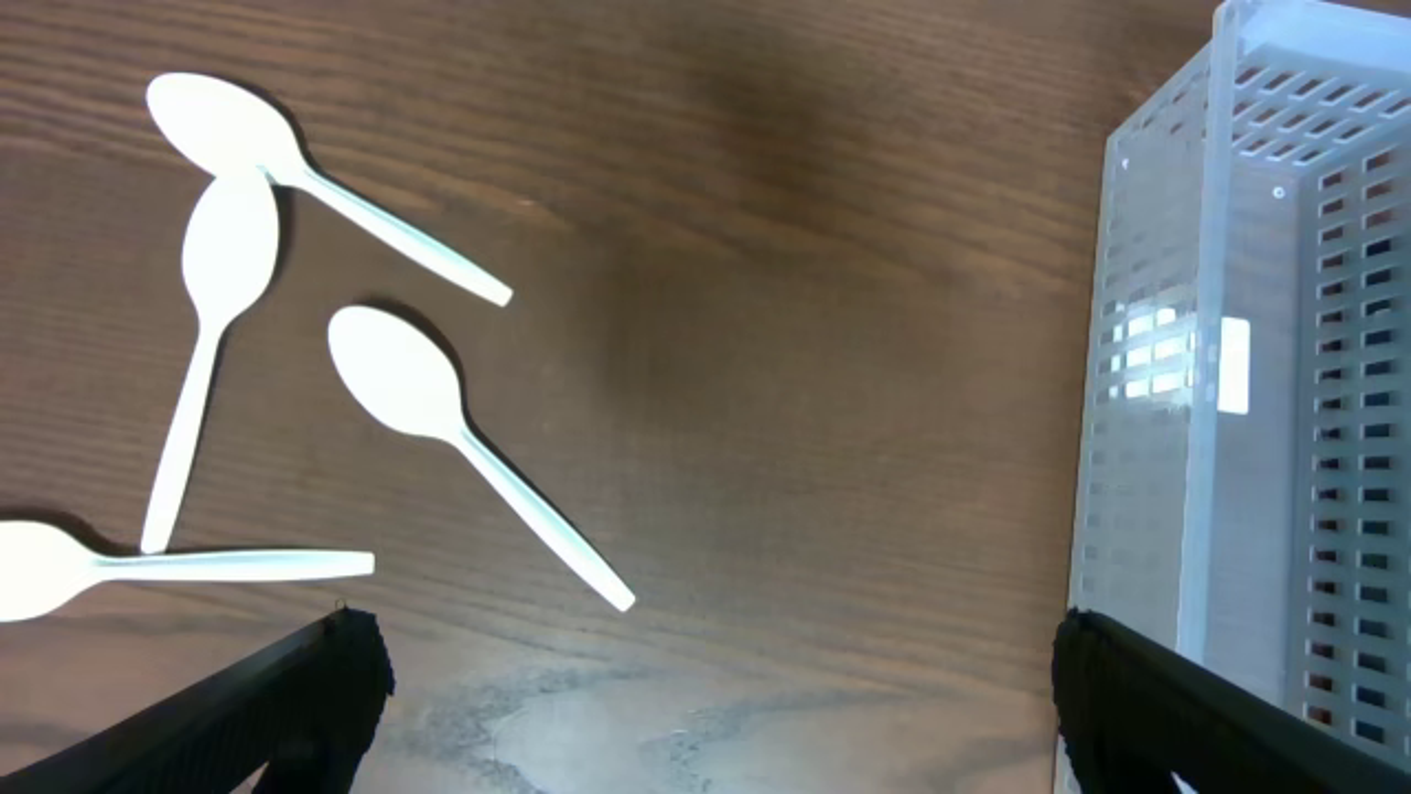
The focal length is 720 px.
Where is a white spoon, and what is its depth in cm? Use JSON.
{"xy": [393, 365], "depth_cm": 29.9}
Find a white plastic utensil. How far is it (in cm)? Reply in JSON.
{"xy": [51, 565], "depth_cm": 27.8}
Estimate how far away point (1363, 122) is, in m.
0.305
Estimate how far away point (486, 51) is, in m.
0.324
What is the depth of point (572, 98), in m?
0.324
